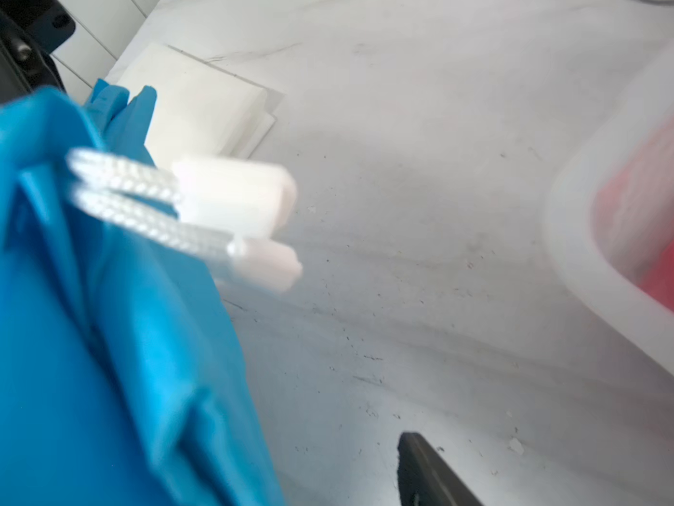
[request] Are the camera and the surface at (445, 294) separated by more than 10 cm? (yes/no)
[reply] Yes
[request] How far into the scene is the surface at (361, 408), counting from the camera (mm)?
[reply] 223 mm
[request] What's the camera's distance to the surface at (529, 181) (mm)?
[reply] 244 mm
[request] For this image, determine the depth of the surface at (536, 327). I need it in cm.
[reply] 21.3 cm
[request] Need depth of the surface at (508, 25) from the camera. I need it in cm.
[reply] 28.7 cm
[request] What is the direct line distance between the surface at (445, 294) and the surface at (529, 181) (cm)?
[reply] 9.2 cm
